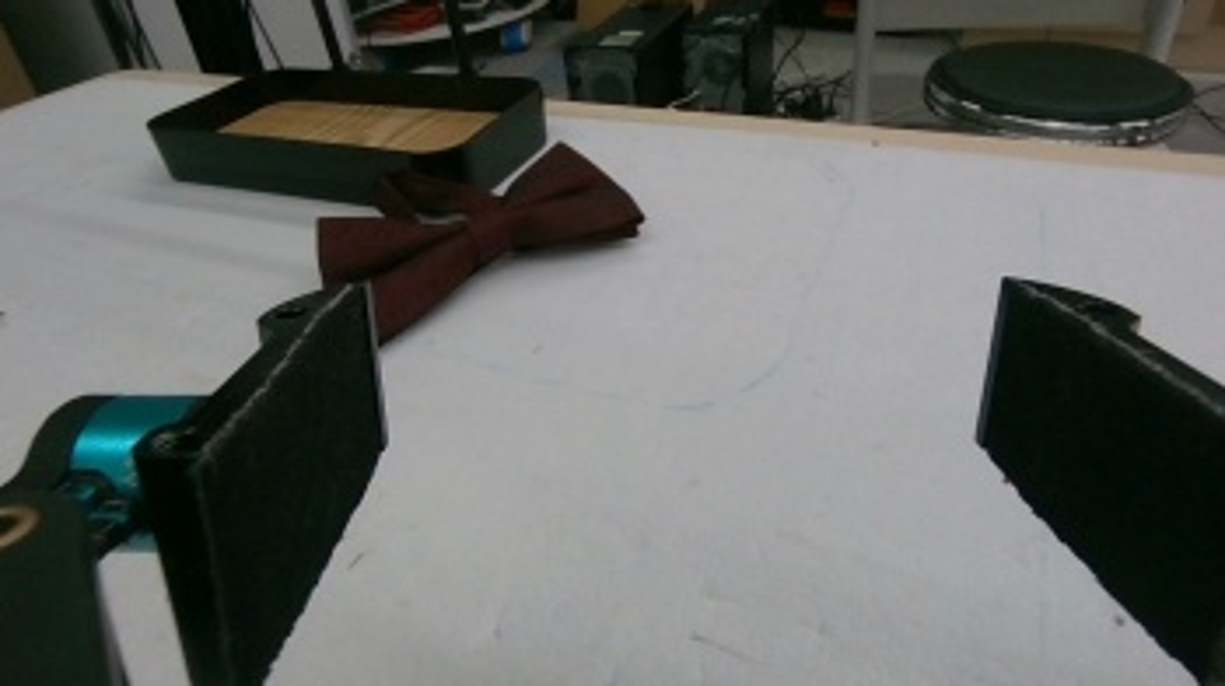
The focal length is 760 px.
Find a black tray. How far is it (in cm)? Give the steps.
Pixel: (288, 166)
Opposite edges: (152, 136), (544, 136)
Size in pixels = 544 - 152 = 392 px
True size ≈ 20.2 cm
Distance from the camera = focal length × true size / size in pixels = 760 × 20.2 / 392 = 39.2 cm
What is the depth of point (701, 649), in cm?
15.7
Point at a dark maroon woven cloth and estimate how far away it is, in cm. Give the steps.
Pixel: (561, 204)
Opposite edges: (328, 283), (595, 170)
Size in pixels = √((595 - 328)² + (283 - 170)²) = 290 px
True size ≈ 11.3 cm
Distance from the camera = focal length × true size / size in pixels = 760 × 11.3 / 290 = 29.6 cm
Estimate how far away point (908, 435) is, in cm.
20.1
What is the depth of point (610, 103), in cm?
162.3
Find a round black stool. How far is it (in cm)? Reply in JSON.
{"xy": [1051, 92], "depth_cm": 95.7}
